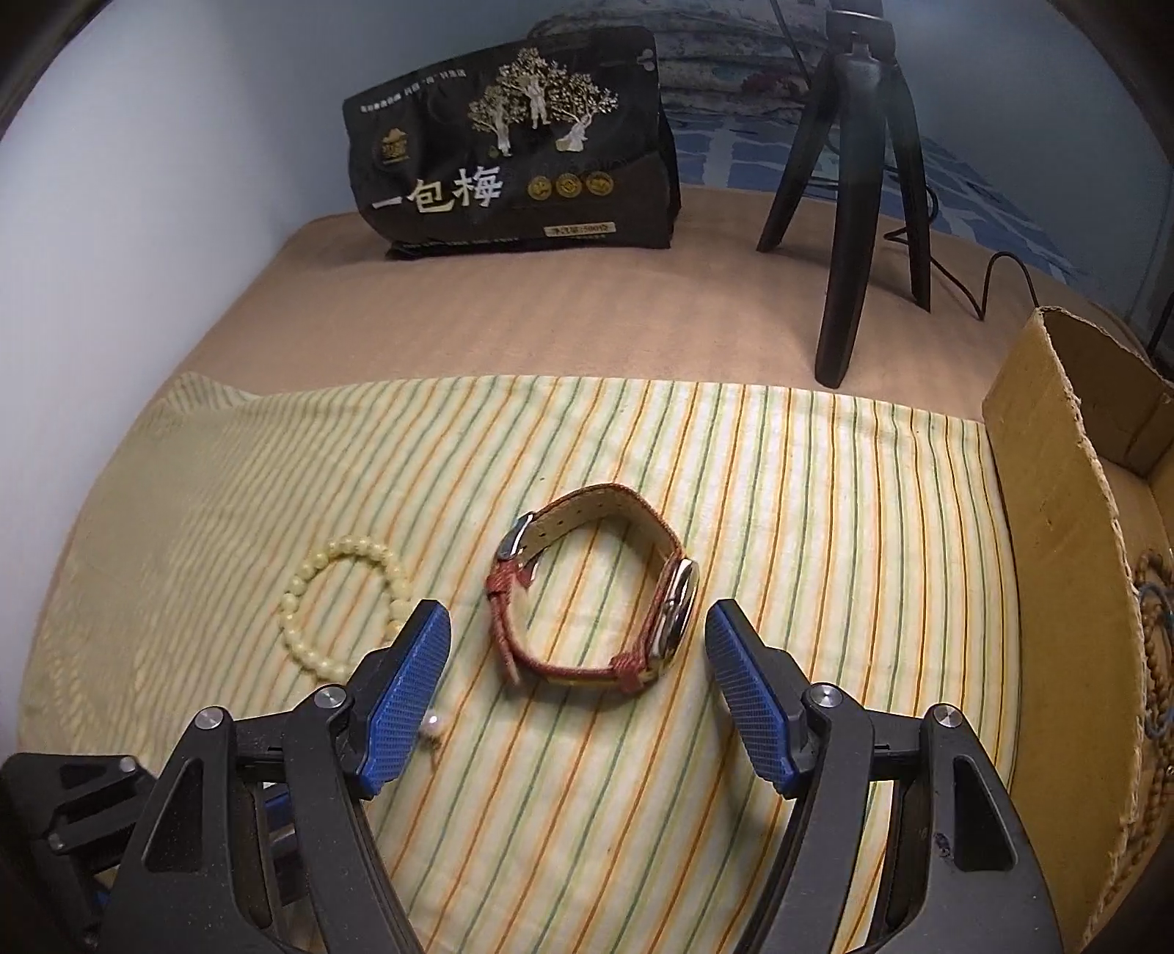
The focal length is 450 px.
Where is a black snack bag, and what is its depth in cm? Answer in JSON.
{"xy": [536, 144], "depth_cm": 21.7}
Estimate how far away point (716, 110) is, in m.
0.631
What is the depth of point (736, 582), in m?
0.126
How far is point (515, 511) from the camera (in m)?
0.153
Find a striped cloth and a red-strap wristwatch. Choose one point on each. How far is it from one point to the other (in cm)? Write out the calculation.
Striped cloth: pixel (569, 820), depth ≈ 9.4 cm
Red-strap wristwatch: pixel (642, 660), depth ≈ 10.1 cm
Difference across the image ≈ 4.9 cm
Depth difference = 10.1 - 9.4 = 0.7 cm
Distance = √(difference across the image² + depth difference²) = √(4.9² + 0.7²) = 4.9 cm
